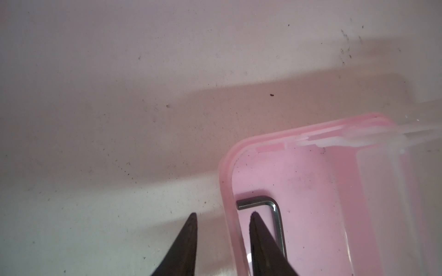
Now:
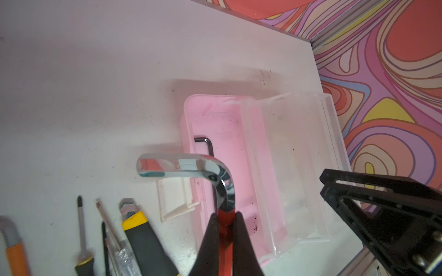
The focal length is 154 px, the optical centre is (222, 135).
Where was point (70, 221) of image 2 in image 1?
out of view
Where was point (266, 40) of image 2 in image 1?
out of view
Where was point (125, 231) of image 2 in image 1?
out of view
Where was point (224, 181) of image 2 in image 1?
moved
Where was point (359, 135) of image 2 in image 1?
out of view
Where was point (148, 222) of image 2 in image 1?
out of view
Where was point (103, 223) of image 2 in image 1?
out of view
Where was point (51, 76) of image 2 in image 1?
out of view
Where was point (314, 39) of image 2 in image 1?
out of view
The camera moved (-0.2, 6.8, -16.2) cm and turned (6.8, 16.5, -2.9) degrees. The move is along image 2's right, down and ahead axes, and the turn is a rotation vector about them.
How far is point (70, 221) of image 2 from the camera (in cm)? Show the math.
Same point in image 1: out of view, so can't triangulate
Estimated depth ~ 20.3 cm
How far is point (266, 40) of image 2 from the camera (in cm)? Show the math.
Same point in image 1: out of view, so can't triangulate
Estimated depth ~ 47.9 cm
